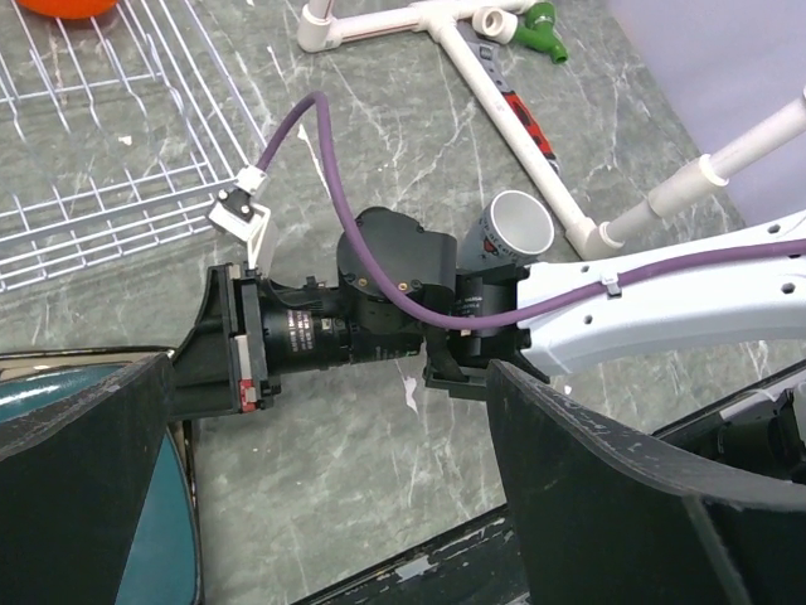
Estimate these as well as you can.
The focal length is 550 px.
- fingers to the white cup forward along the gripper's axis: 29.1 centimeters
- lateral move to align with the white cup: right: 15.3 centimeters
